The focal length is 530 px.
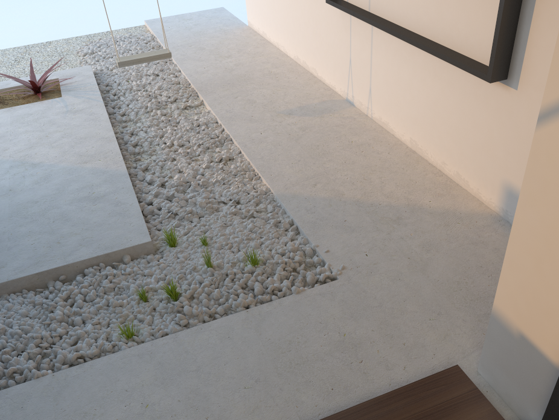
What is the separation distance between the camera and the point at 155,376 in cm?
229

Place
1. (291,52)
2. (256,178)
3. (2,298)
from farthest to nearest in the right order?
1. (291,52)
2. (256,178)
3. (2,298)

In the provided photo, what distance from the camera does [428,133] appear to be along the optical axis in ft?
11.7

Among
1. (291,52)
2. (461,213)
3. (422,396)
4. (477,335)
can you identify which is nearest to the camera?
(422,396)

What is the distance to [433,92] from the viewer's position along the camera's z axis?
341 cm

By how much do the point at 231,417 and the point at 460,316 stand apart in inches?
45.3

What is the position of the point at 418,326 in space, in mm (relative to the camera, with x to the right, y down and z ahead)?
(642, 534, 2412)

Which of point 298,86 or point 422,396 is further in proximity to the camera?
point 298,86

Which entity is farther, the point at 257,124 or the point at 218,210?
the point at 257,124

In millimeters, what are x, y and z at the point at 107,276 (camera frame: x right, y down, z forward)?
(-943, 364, 2916)

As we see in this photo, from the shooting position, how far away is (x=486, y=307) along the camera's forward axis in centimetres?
248

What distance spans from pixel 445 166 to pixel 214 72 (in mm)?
2796

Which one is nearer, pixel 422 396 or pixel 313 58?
pixel 422 396

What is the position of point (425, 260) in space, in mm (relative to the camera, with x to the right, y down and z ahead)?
(772, 268, 2793)

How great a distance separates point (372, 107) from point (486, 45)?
142cm

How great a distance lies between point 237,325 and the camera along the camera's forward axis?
251cm

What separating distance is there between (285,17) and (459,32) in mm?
2759

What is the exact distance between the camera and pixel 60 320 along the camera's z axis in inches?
104

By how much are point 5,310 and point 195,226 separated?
1.13 metres

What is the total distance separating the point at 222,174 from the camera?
3.80 metres

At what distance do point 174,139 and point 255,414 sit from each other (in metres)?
2.69

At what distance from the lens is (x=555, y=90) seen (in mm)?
1470

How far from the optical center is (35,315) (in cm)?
271
